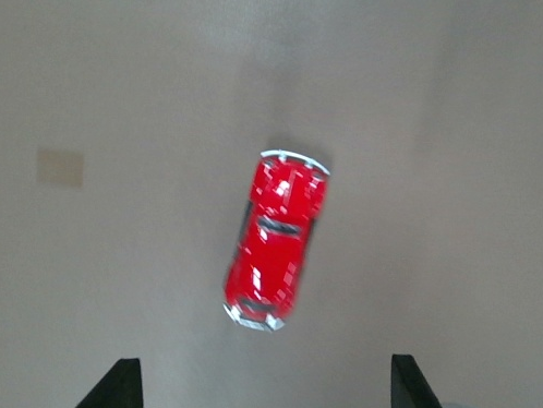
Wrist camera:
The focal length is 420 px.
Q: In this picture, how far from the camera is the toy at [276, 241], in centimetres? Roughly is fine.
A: 26
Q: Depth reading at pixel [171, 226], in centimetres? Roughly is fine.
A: 28
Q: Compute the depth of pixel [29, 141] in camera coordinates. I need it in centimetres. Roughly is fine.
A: 27
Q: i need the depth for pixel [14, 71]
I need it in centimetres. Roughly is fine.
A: 27
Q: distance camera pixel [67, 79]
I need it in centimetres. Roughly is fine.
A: 27
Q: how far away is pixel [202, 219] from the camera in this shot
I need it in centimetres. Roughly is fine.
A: 28
